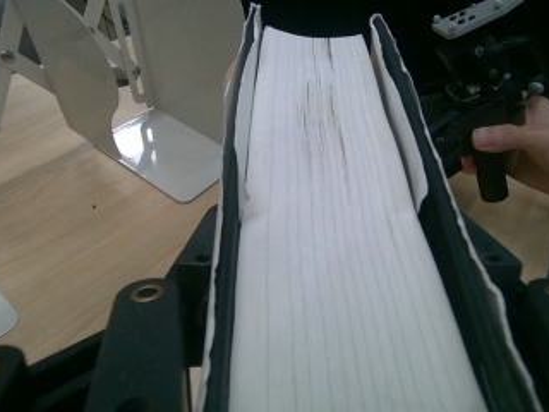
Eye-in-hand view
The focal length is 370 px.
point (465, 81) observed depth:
0.285m.
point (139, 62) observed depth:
0.389m.
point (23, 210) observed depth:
0.322m.
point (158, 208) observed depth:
0.337m.
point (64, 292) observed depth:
0.277m.
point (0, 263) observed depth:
0.288m.
